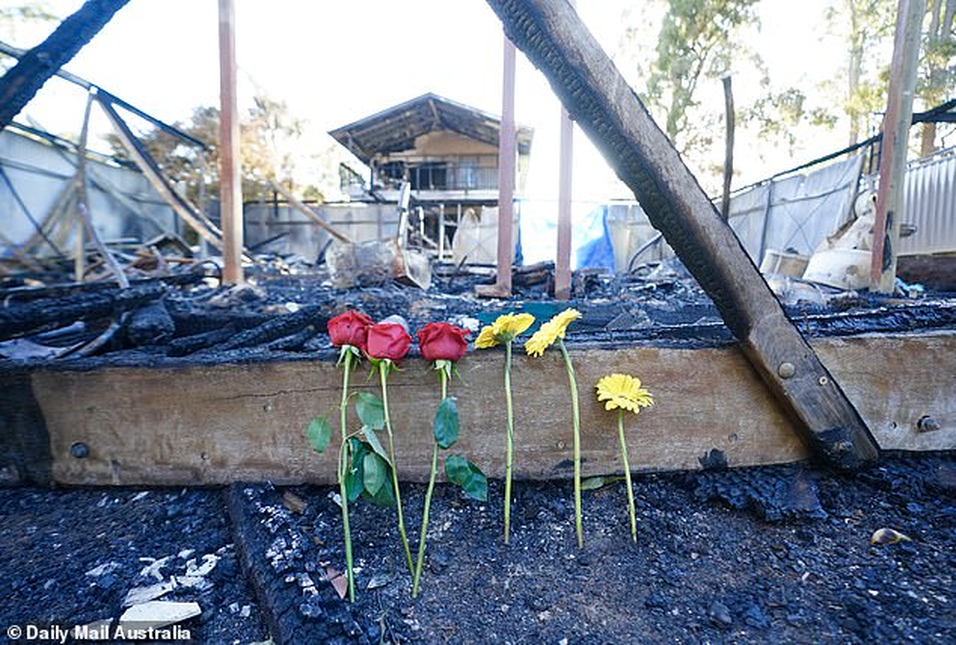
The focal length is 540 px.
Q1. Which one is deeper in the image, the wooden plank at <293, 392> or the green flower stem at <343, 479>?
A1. wooden plank

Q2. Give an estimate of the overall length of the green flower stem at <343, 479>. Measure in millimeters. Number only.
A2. 321

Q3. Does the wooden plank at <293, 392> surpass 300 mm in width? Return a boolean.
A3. false

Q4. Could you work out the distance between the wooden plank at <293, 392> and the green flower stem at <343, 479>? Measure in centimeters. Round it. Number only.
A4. 20

